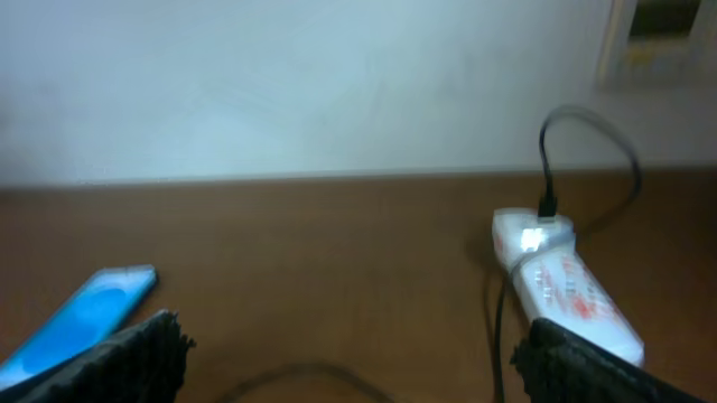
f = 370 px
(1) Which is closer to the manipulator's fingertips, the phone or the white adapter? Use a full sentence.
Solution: Out of the phone and the white adapter, the TCP is closer to the white adapter.
